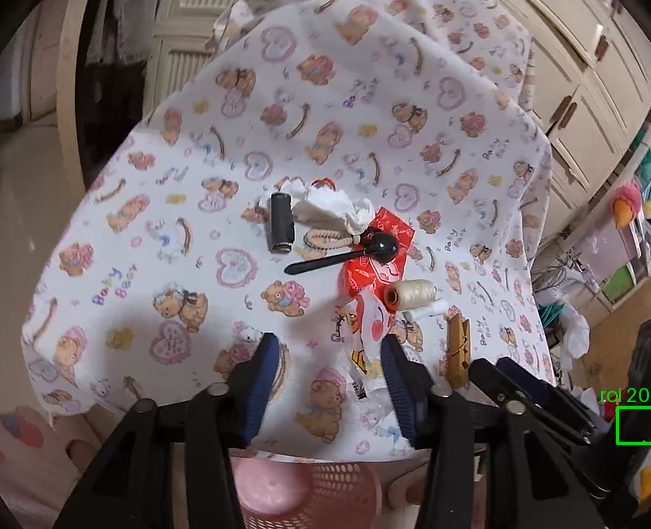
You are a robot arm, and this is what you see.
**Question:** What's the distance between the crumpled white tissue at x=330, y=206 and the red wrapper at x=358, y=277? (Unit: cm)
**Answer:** 6.7 cm

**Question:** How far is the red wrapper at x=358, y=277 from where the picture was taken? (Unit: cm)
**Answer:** 21.1 cm

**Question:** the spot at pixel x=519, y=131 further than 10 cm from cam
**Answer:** yes

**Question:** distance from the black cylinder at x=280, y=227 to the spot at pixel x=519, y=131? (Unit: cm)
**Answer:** 28.5 cm

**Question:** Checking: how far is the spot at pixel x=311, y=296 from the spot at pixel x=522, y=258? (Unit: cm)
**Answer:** 34.1 cm

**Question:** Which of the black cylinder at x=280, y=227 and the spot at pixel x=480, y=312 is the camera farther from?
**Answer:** the spot at pixel x=480, y=312

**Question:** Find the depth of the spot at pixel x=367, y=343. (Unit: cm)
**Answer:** 14.4 cm

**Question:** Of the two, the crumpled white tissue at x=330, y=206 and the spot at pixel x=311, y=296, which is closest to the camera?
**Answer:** the spot at pixel x=311, y=296

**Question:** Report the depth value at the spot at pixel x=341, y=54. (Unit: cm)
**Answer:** 17.7 cm

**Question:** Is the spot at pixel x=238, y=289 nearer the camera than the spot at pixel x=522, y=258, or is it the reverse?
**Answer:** the spot at pixel x=238, y=289

